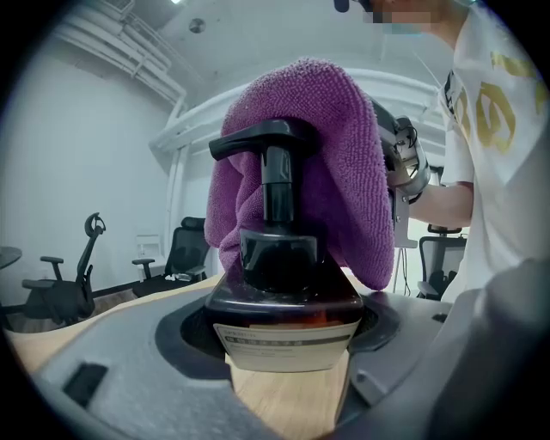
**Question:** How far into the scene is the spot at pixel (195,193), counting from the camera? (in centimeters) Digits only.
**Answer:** 150.7

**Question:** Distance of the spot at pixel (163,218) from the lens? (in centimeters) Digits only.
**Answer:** 153.7

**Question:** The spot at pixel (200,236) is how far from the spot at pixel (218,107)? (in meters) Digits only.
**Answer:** 1.278

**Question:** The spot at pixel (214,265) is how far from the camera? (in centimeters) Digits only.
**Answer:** 137.5

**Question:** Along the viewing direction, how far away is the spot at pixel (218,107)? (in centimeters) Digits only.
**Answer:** 86.5

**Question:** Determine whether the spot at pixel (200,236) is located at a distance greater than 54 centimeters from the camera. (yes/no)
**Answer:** Yes

